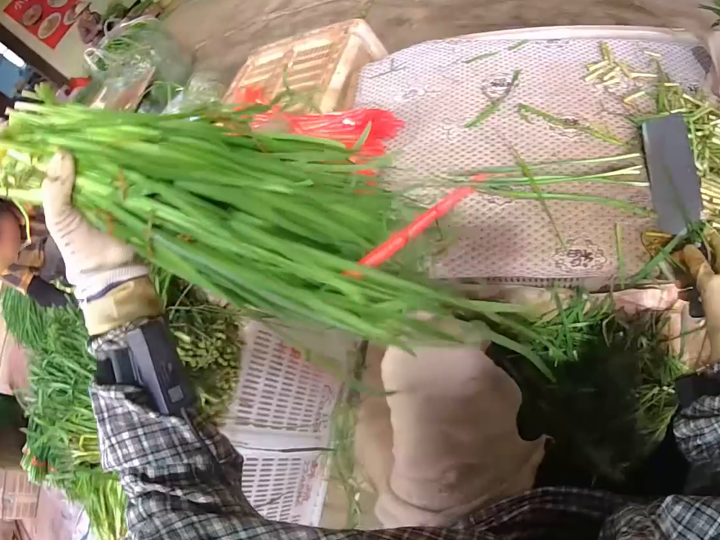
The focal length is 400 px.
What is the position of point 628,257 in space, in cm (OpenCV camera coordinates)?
(32.3, -1.9, 40.1)

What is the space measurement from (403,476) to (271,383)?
0.348 meters

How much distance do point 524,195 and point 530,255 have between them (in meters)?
0.084

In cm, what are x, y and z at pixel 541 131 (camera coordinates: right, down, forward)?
(26.6, -20.8, 51.8)

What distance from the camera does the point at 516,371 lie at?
692 millimetres

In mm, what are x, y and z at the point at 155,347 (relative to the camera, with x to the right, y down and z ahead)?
(-148, 54, 256)

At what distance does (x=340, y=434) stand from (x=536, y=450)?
0.501 meters

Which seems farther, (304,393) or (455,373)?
(304,393)

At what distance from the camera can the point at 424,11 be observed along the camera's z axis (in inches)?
50.84

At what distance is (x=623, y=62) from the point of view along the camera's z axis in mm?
503

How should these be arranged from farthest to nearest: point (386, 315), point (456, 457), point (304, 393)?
point (304, 393) → point (456, 457) → point (386, 315)

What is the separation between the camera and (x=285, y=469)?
72.3 cm

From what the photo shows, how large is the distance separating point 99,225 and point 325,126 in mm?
500

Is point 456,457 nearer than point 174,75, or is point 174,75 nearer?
point 456,457

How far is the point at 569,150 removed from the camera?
0.485 metres

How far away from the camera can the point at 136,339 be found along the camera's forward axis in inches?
10.07

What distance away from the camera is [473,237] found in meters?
0.502

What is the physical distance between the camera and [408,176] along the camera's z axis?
0.583m

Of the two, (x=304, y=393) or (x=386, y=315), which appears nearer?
(x=386, y=315)

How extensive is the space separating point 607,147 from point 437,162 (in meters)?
0.257

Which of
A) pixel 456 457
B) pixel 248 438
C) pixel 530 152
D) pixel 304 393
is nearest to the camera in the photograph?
pixel 456 457

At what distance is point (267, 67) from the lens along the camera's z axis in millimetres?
923

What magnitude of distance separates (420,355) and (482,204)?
8.87 inches
